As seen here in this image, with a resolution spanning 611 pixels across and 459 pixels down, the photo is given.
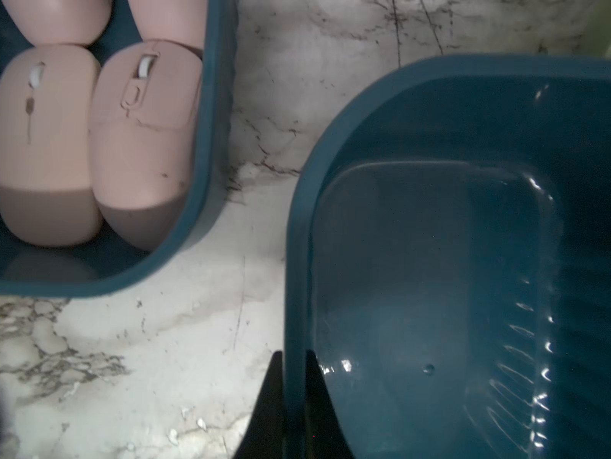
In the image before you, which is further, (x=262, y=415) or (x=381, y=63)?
(x=381, y=63)

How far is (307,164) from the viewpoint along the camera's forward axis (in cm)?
6.9

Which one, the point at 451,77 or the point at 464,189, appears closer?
the point at 451,77

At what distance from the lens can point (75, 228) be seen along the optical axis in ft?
0.444

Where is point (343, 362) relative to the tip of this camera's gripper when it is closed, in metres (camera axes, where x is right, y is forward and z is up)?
(0.024, 0.056, -0.023)

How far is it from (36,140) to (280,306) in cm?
15.7

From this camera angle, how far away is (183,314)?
0.513 feet

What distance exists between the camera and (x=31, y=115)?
0.130 metres

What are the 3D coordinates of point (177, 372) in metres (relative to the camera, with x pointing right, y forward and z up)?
(-0.078, 0.155, -0.081)

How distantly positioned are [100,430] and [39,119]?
0.170m

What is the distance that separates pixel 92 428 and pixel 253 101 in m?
0.209

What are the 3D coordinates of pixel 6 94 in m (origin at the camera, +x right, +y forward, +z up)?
(-0.160, 0.130, 0.067)

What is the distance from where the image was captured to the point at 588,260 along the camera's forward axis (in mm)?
141

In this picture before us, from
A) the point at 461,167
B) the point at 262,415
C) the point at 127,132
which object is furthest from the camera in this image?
the point at 461,167

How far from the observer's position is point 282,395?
2.85 inches

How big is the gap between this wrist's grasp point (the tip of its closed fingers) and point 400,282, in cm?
8.1

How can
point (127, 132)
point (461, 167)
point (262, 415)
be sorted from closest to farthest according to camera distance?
point (262, 415), point (127, 132), point (461, 167)

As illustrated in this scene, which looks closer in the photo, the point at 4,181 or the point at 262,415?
the point at 262,415

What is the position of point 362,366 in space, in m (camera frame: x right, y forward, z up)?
(0.033, 0.152, -0.074)

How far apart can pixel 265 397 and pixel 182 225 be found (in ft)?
0.196

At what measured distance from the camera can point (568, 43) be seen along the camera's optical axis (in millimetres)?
170

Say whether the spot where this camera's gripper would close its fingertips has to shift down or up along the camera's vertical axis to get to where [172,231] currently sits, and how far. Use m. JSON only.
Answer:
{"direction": "up", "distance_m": 0.048}

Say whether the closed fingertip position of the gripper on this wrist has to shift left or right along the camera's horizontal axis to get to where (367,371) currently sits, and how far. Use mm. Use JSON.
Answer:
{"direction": "right", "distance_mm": 39}

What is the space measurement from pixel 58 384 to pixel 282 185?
17.7 cm

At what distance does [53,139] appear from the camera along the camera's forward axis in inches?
5.23

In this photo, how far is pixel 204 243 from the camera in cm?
15.7

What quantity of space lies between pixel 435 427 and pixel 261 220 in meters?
0.154
